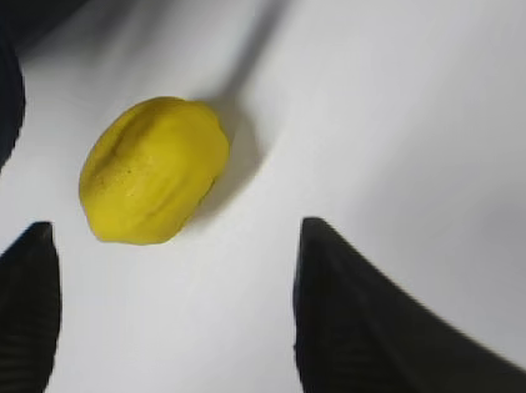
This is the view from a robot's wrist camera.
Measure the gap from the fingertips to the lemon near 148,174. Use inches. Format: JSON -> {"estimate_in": 4.1}
